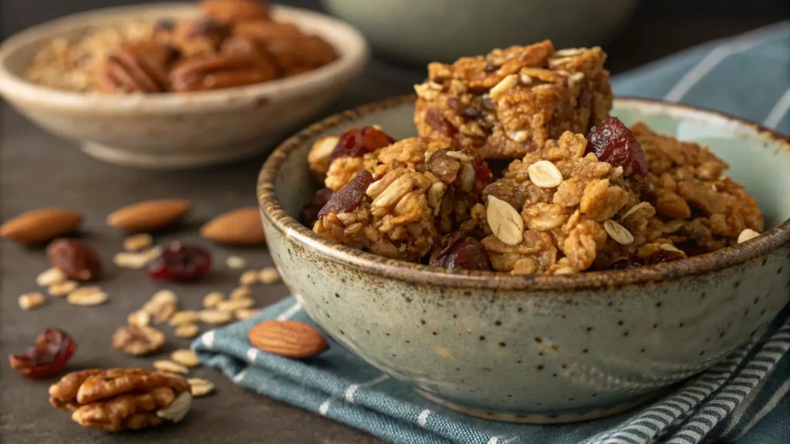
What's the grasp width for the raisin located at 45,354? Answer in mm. 10 millimeters
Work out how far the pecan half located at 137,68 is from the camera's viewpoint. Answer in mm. 430 millimeters
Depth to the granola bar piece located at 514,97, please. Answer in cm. 28.8 centimeters
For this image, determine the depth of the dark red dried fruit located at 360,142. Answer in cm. 29.7 centimeters
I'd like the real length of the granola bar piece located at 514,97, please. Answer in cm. 4.3 centimeters
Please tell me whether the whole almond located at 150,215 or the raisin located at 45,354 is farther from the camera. The whole almond
